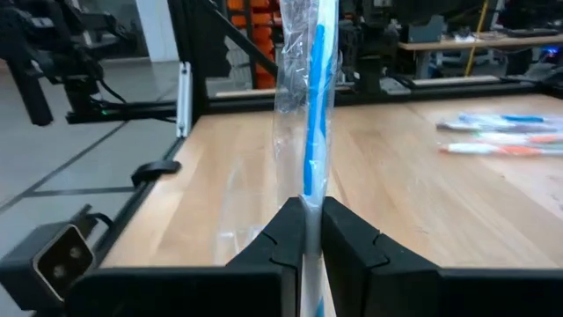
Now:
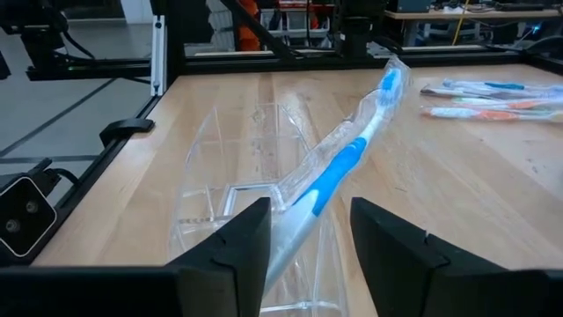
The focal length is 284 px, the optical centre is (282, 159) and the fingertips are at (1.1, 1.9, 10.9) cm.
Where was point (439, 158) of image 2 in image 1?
[460, 197]
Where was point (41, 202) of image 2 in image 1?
[83, 247]
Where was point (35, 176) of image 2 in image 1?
[79, 223]
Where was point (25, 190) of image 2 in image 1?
[70, 237]
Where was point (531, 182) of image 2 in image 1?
[557, 221]
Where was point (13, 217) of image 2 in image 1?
[59, 262]
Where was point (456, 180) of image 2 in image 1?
[480, 221]
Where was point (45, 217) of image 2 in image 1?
[84, 260]
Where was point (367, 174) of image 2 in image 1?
[386, 215]
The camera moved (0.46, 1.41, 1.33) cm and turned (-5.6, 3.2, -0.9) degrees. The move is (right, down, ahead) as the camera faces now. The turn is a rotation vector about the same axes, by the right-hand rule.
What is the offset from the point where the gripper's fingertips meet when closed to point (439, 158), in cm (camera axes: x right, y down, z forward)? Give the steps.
Same point in image 1: (460, 197)
Lens distortion: small, but the shift is too small to rely on once the turn is undone
Estimated depth ≈ 29.6 cm
Right of the camera ≈ 16.5 cm
Down from the camera ≈ -0.2 cm
Offset = (right, down, depth) − fingertips = (16.5, -0.2, 29.6) − (1.1, 1.9, 10.9) = (15.4, -2.1, 18.7) cm
If I closed now, would that point be between the fingertips? no
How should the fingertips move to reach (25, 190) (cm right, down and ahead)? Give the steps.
Same point in image 1: (70, 237)
Lens distortion: small
Without the rotation = (70, 237) rotated by (5.6, -3.2, 0.9) degrees = (48, 207)
Shift in x = 48 − 25 = 23 px
Pixels from centre = 48 − 282 = -234 px
Depth = (focal length × move right − pixels from centre × move ahead) ÷ shift = (284 × 0.46 − (-234) × 1.33) ÷ 23 = (130.64 − (-311.22)) ÷ 23 = 441.86 ÷ 23 = 19.2 cm
Right of the camera ≈ -17.7 cm
Down from the camera ≈ 2.1 cm
Offset = (right, down, depth) − fingertips = (-17.7, 2.1, 19.2) − (1.1, 1.9, 10.9) = (-18.8, 0.2, 8.3) cm
If I closed now, would that point be between the fingertips? no
